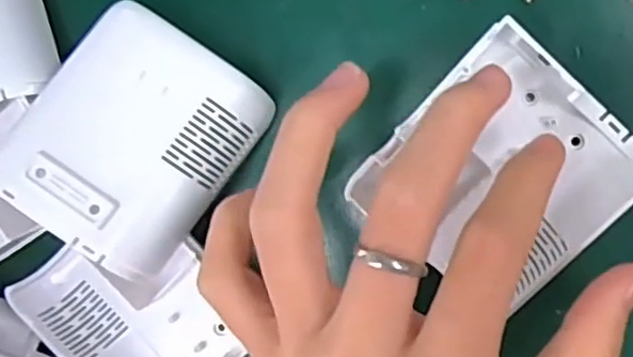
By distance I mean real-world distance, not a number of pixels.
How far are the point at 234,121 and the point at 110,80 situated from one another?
0.041m

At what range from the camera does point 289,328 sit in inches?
6.74

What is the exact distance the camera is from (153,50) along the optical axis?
0.764ft

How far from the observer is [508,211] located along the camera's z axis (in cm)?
16.2

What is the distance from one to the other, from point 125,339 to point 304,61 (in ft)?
0.428

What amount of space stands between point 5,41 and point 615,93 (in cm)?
21.4

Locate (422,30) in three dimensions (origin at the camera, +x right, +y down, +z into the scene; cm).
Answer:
(3.8, -5.2, 22.8)

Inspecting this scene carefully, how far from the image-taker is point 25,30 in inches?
10.04

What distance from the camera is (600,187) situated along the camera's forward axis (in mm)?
200

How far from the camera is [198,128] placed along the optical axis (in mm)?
228

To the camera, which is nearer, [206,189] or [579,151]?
[579,151]

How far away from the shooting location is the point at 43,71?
0.839 feet

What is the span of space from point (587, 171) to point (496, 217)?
2.41 inches

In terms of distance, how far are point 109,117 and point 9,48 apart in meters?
0.054

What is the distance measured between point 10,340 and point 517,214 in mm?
198

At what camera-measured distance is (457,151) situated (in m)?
0.165

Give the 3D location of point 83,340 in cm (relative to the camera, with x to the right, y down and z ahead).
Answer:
(-8.8, 6.3, 26.8)

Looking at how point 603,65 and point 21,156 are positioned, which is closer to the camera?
point 603,65

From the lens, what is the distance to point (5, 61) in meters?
0.251

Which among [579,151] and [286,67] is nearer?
[579,151]

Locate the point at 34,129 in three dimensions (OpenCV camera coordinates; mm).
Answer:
(-91, -16, 233)
